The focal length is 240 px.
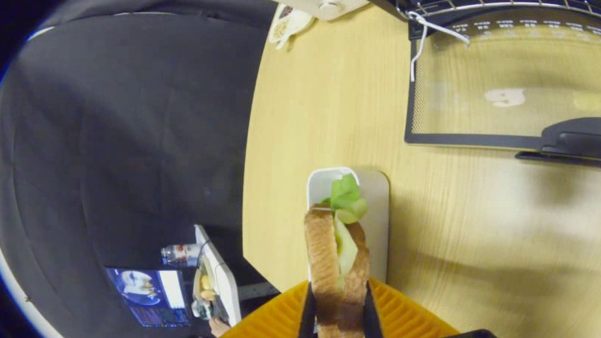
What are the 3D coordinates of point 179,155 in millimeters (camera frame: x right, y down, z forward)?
(-478, -70, 858)

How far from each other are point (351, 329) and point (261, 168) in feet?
1.271

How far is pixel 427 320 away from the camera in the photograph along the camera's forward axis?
2.91 inches

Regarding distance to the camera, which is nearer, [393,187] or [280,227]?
[393,187]

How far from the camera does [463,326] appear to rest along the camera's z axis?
4.85 inches

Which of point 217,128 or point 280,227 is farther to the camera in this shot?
point 217,128

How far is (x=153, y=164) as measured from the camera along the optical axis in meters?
0.816

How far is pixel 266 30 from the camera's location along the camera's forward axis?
0.693 m

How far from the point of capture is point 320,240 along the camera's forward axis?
0.120 meters

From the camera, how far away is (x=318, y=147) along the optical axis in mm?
311

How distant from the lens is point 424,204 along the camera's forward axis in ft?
0.606

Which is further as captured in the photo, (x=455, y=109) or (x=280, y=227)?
(x=280, y=227)

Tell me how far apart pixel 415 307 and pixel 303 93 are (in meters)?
0.340

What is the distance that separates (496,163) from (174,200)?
102.5 centimetres

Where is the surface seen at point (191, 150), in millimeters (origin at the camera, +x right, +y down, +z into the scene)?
(-435, -88, 875)

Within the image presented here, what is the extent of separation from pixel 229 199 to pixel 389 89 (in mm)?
911

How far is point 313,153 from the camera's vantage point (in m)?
0.319
